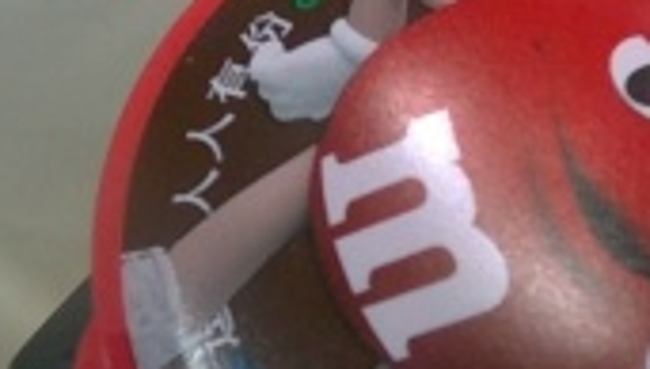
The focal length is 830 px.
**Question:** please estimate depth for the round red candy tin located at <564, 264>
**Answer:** 4.9cm

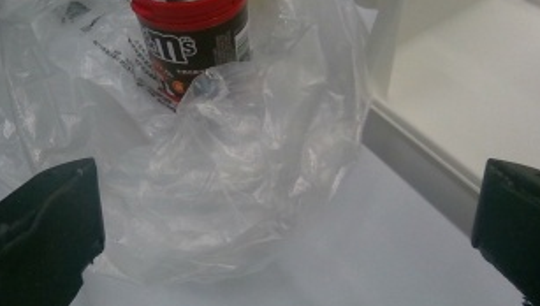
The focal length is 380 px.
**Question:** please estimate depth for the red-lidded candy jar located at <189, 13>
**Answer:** 18.9cm

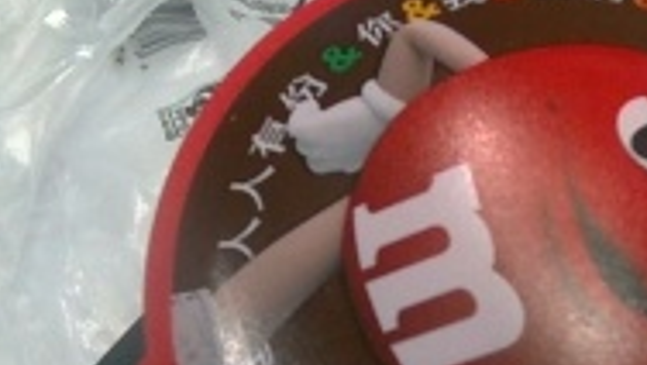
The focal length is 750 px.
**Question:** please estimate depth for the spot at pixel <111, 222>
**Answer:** 18.7cm

